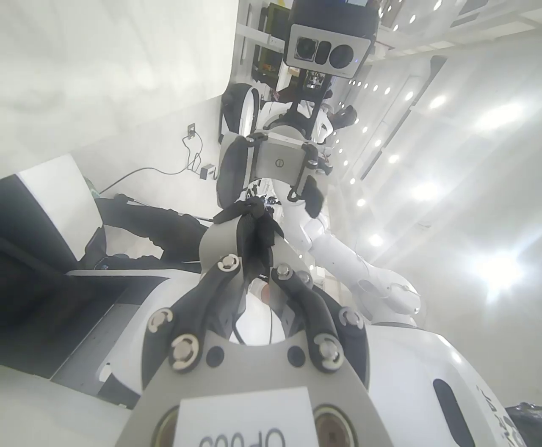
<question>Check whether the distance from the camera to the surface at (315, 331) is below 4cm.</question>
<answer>no</answer>
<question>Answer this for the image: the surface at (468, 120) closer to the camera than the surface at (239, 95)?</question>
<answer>no</answer>
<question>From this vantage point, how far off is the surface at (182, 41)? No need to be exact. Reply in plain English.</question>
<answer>The camera sees the surface at (182, 41) at a depth of 27cm.</answer>
